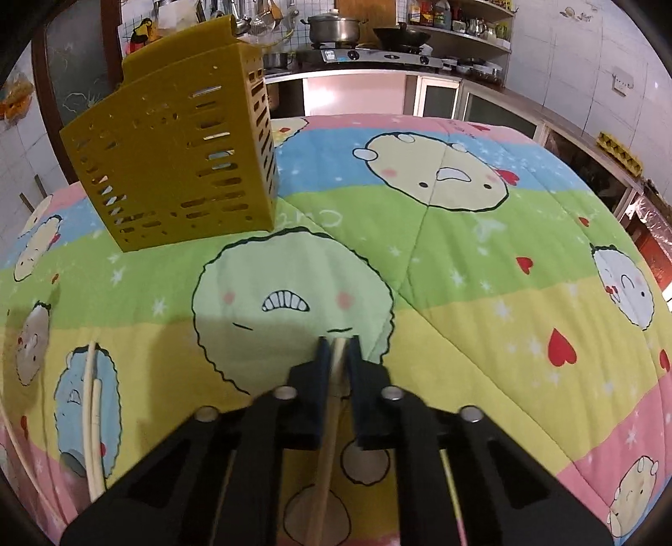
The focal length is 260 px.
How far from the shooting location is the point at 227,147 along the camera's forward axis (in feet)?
0.43

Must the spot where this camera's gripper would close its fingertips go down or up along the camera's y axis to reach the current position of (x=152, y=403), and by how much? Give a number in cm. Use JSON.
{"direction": "down", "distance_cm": 3.2}

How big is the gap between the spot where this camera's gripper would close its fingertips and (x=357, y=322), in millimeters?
16

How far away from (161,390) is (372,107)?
1.32 meters

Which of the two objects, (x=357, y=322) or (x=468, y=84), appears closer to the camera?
(x=357, y=322)

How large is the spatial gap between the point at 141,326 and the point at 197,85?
145mm

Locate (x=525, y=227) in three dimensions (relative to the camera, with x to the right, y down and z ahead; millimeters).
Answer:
(152, -39, 166)

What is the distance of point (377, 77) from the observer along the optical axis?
3.049ft

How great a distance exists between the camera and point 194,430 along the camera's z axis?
59 mm

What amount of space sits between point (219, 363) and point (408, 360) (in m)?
0.09

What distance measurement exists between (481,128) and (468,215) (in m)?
0.25

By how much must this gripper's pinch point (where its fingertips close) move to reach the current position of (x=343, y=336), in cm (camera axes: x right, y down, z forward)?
(0.2, -0.6, -0.3)

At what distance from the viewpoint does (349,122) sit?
28.6 centimetres

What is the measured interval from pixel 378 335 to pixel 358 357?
0.080ft

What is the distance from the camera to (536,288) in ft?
0.43

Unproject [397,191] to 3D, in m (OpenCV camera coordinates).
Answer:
(0.049, -0.068, 0.197)

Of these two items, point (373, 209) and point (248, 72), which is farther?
point (373, 209)

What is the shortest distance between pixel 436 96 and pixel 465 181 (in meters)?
1.27

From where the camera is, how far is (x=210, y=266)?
0.15 meters

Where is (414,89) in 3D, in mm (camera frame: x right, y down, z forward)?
(383, -922, 999)

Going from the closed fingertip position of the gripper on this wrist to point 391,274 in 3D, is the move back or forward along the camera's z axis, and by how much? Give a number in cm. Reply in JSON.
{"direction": "forward", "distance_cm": 1.9}

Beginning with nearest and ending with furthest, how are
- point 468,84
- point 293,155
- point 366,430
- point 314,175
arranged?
1. point 366,430
2. point 314,175
3. point 293,155
4. point 468,84

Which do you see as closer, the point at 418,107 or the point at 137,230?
the point at 137,230

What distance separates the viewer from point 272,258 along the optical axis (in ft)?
0.52

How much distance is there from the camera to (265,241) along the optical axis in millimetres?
166

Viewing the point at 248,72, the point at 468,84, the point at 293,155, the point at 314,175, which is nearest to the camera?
the point at 248,72

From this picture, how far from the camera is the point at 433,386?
108 millimetres
